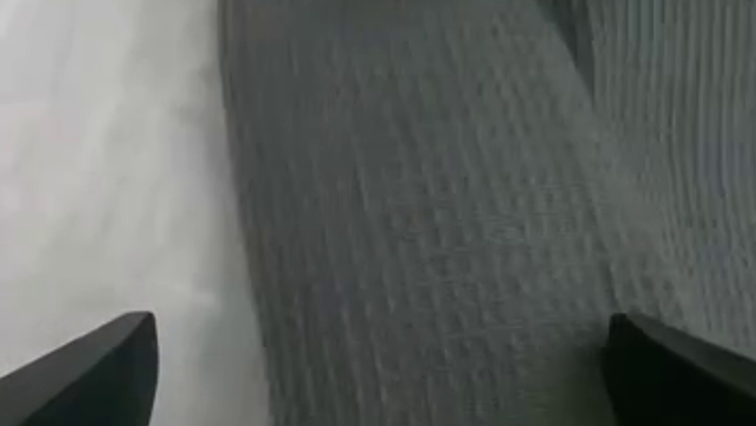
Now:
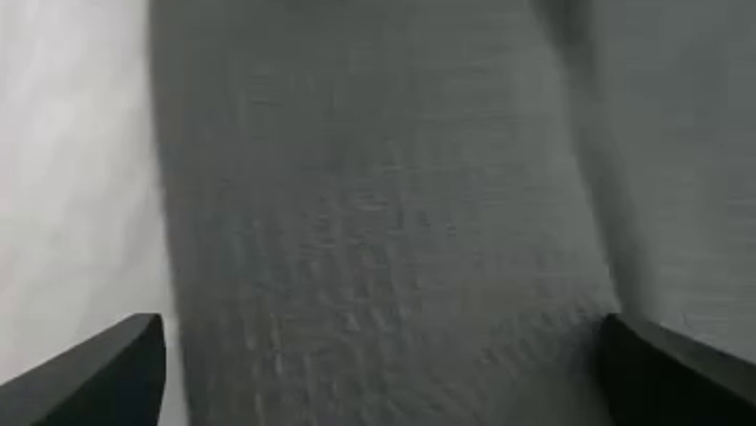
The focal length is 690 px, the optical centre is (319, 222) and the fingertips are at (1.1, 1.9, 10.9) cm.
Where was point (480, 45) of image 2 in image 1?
[511, 63]
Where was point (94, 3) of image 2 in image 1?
[144, 5]
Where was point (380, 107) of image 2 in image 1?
[423, 115]
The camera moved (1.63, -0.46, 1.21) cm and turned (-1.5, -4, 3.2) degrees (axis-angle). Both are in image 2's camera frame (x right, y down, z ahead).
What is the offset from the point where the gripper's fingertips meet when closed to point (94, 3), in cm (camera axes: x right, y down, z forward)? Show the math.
Same point in image 1: (144, 5)
Lens distortion: small
With the camera's turn undone = (144, 5) rotated by (1.5, 4, -3.2) degrees = (181, -3)
Parallax in x = 181 - 94 = 87 px
Pixels from centre = 181 - 319 = -138 px
Depth = (focal length × move right - pixels from centre × move ahead) / parallax = (690 × 1.63 - (-138) × 1.21) / 87 = (1124.7 - (-166.98)) / 87 = 1291.68 / 87 = 14.8 cm
Right of the camera = (x - centre x) × depth / focal length = (94 - 319) × 14.8 / 690 = -4.8 cm
Down from the camera = (y - centre y) × depth / focal length = (3 - 222) × 14.8 / 690 = -4.7 cm
From the fingertips = (right, down, depth) - fingertips = (-4.8, -4.7, 14.8) - (1.1, 1.9, 10.9) = (-5.9, -6.6, 3.9) cm
Between the fingers? no
